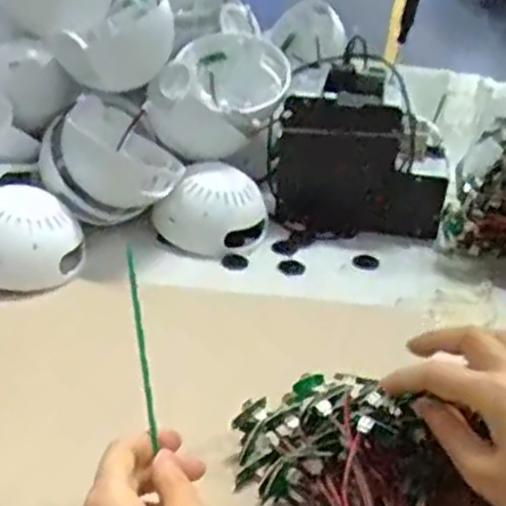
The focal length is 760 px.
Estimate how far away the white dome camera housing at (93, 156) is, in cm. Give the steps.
Edge pixels: (58, 115), (141, 213)
True size ≈ 12.7 cm
Size in pixels = √((141 − 58)² + (213 − 115)²) = 128 px
Depth = focal length × true size / size in pixels = 760 × 12.7 / 128 = 75.4 cm
